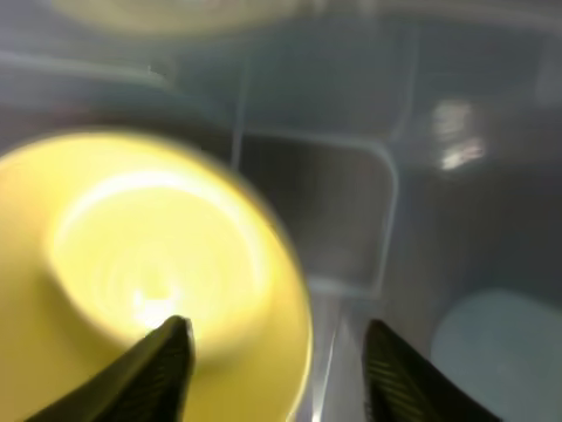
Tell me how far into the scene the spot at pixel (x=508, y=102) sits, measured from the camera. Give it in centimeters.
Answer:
Approximately 17.1 cm
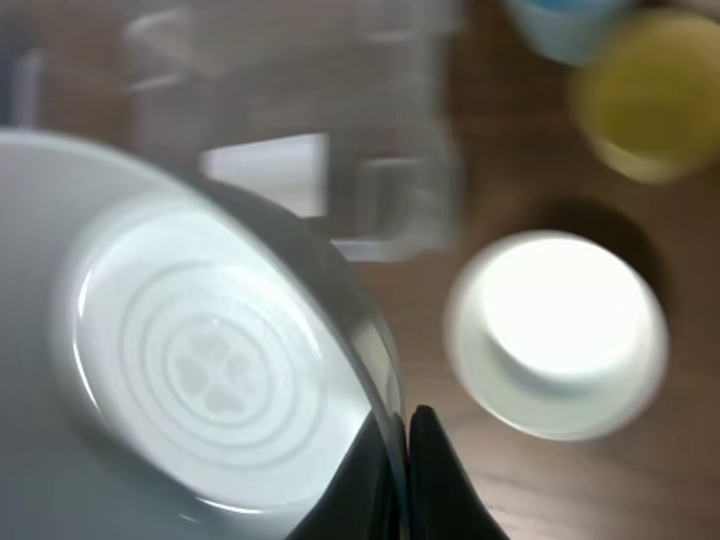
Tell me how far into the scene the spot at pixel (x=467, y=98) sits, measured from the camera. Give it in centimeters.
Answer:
Approximately 35.5 cm
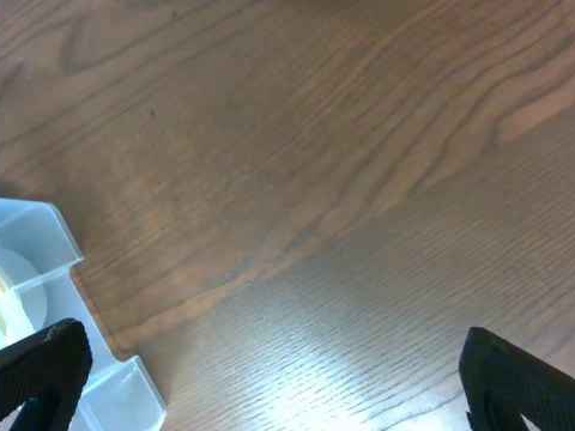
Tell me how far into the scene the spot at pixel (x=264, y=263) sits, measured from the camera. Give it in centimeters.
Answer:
Approximately 33.6 cm
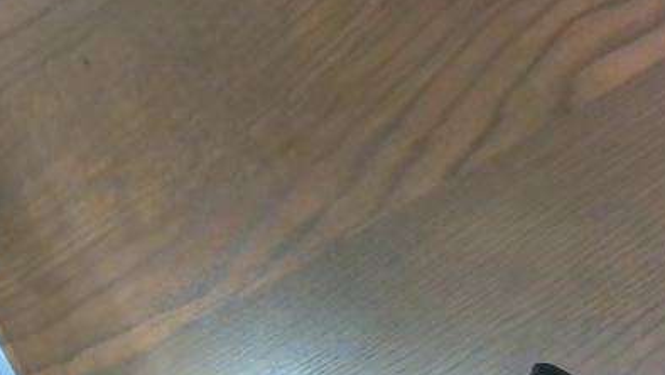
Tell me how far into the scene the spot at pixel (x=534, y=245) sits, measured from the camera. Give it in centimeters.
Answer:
Approximately 33.0 cm
